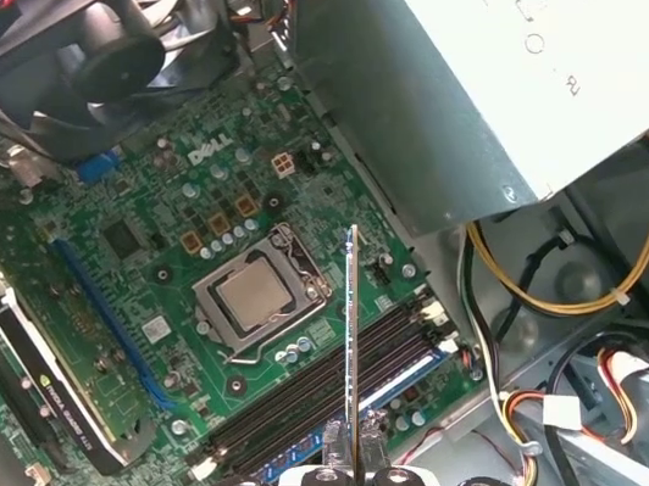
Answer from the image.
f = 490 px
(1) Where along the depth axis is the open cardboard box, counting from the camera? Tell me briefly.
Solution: This photo doesn't show any open cardboard box.
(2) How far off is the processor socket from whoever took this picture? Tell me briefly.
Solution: Depth: 0.270 metres.
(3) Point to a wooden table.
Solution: I can't see the wooden table here.
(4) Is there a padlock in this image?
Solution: no
